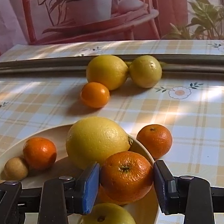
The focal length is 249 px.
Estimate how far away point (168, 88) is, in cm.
35.7
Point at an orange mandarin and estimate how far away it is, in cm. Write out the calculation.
Location: (126, 176)
Endpoints: (125, 204), (128, 150)
Span in the image = √((128 − 125)² + (204 − 150)²) = 54 px
Real span ≈ 3.1 cm
Depth = focal length × real span ÷ span in the image = 249 × 3.1 ÷ 54 = 14.3 cm
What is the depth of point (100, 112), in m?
0.343
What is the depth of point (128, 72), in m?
0.361
